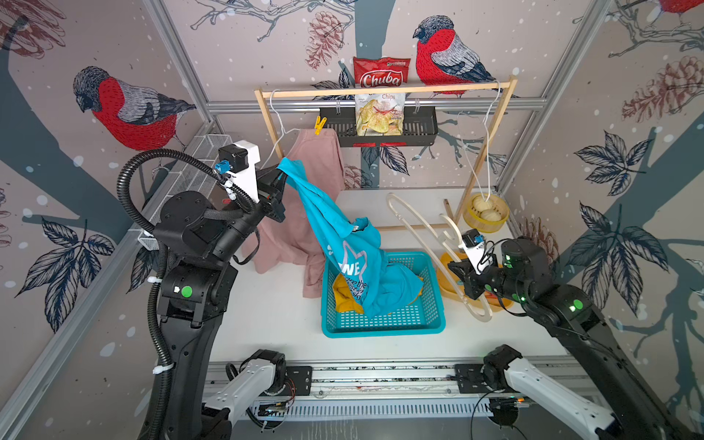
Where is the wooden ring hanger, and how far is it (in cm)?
(450, 236), 60.9 cm
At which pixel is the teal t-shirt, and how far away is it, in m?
(356, 254), 0.698 m
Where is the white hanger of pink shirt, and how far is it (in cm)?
(271, 92), 61.0 cm
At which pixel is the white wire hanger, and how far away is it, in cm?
(460, 113), 102.1 cm
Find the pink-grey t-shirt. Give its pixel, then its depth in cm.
(297, 242), 91.1 cm
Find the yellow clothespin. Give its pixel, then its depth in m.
(319, 123), 0.782 m
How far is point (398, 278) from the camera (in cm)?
84.4
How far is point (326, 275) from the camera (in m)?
0.849
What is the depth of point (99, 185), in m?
0.586
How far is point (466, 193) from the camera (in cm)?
93.3
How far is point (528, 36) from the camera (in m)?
0.816
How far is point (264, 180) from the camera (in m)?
0.441
